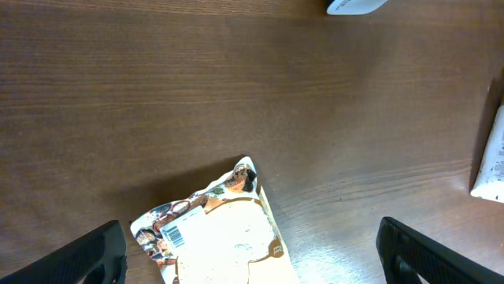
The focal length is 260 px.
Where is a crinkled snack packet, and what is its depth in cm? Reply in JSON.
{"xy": [207, 235], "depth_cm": 28.8}
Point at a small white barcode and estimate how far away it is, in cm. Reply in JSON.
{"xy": [174, 235], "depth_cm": 27.1}
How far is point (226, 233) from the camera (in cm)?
29.7
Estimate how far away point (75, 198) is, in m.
0.264
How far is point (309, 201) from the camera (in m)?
0.363
